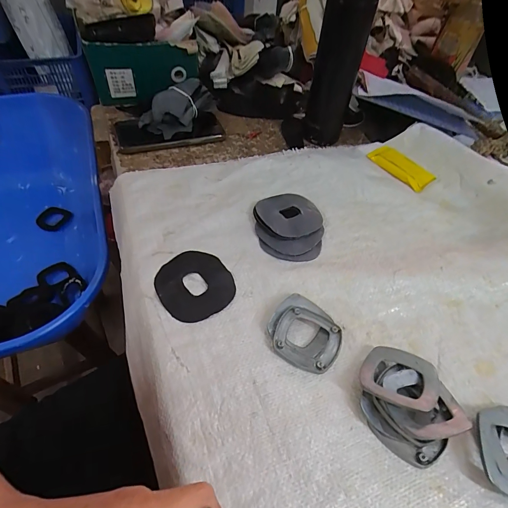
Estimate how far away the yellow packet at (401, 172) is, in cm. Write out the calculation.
Edge pixels: (375, 149), (427, 185)
True span ≈ 9.7 cm
Span in pixels = √((427 - 375)² + (185 - 149)²) = 63 px
Focal length ≈ 330 px
Distance from the camera = focal length × true span / span in pixels = 330 × 9.7 / 63 = 50.8 cm
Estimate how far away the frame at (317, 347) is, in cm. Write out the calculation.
Edge pixels: (274, 312), (336, 358)
True span ≈ 7.6 cm
Span in pixels = √((336 - 274)² + (358 - 312)²) = 77 px
Distance from the camera = focal length × true span / span in pixels = 330 × 7.6 / 77 = 32.6 cm
